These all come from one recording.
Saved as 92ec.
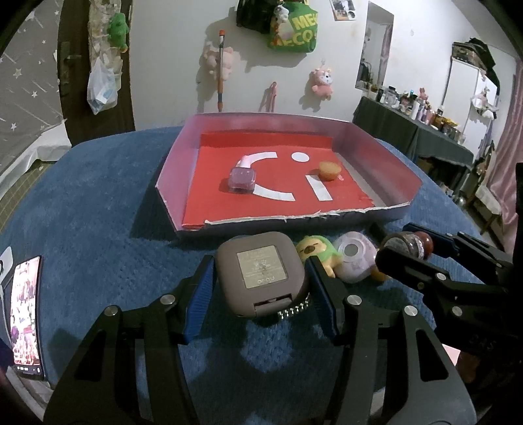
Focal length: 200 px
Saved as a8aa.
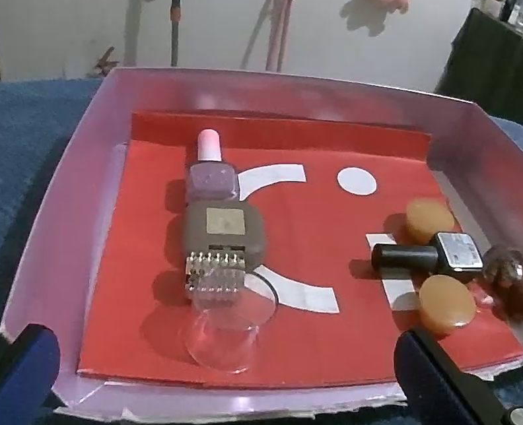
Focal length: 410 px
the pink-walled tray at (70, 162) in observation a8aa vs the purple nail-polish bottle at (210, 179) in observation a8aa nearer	The pink-walled tray.
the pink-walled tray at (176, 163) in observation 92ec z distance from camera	8.3 inches.
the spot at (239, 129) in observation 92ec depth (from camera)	13.6 inches.
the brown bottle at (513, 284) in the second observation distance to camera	9.3 inches.
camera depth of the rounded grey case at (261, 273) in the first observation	4.1 inches.
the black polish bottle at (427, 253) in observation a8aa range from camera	9.5 inches.
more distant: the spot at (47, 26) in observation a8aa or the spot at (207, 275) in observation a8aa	The spot at (47, 26) in observation a8aa.
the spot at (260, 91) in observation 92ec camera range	51.0 inches.
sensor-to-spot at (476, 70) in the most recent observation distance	54.4 inches.
